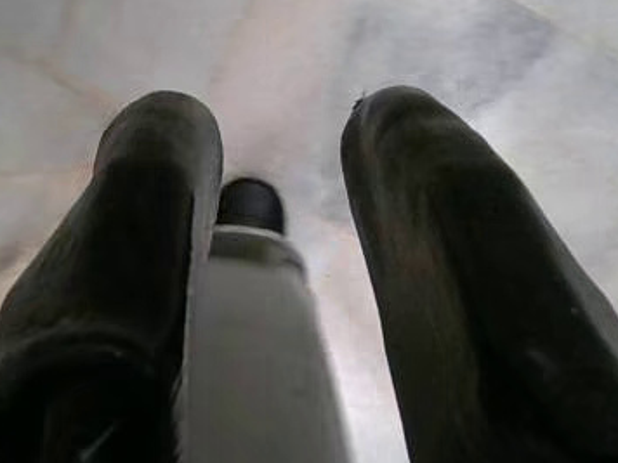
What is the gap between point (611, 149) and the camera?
0.61 meters

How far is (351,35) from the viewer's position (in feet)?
1.89

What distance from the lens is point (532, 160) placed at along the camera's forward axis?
604 mm

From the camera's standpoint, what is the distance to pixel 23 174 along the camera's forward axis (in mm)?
574

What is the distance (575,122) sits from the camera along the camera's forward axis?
0.60 m

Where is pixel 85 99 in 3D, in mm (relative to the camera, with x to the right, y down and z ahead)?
(-188, -112, 569)

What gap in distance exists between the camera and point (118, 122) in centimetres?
9.0

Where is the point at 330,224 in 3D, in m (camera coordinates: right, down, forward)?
(0.018, -0.007, 0.599)

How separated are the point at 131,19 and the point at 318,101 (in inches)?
6.73

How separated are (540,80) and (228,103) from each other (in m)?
0.27

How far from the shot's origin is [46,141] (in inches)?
22.50

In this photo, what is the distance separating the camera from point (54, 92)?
566mm

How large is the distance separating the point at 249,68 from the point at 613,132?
317 mm

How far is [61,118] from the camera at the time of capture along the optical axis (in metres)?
0.57

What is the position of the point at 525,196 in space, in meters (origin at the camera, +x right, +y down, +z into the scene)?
(0.024, -0.004, 0.078)
